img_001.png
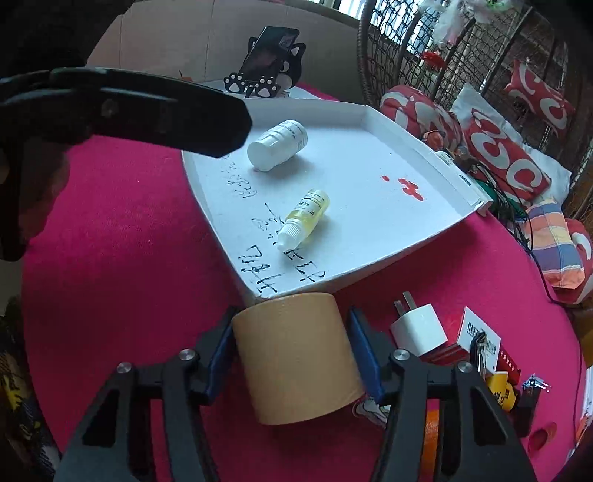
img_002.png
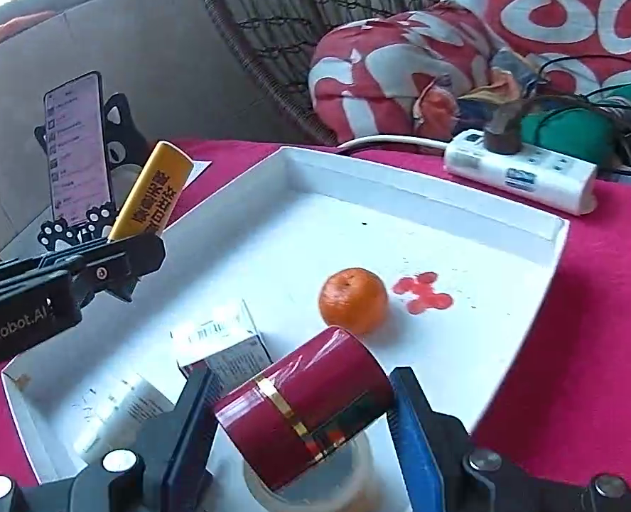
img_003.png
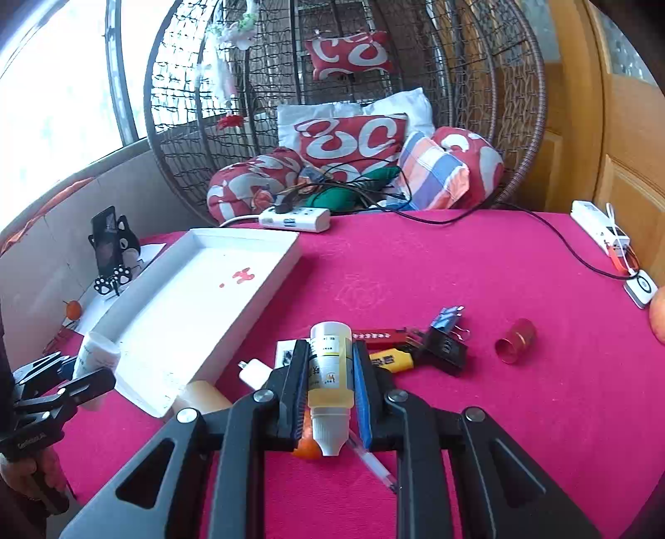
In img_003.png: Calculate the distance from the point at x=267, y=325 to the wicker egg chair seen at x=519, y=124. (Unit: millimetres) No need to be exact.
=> Estimated: 665 millimeters.
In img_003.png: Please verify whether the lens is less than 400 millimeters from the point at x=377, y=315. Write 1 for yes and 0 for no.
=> 1
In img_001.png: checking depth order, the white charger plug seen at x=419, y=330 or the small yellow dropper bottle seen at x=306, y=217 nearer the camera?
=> Going with the white charger plug.
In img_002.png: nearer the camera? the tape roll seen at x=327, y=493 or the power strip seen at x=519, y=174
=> The tape roll, by the look of it.
